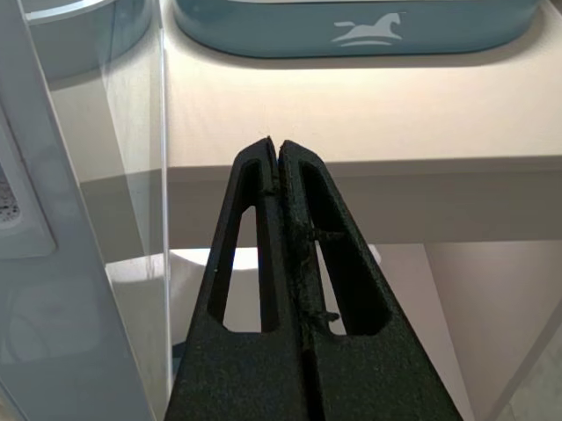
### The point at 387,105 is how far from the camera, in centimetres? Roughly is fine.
44 cm

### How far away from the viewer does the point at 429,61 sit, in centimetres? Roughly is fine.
48 cm

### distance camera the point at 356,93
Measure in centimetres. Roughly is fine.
45 cm

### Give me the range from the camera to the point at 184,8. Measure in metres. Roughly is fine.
0.49 m

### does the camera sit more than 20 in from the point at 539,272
Yes

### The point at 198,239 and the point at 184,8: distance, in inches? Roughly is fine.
8 in

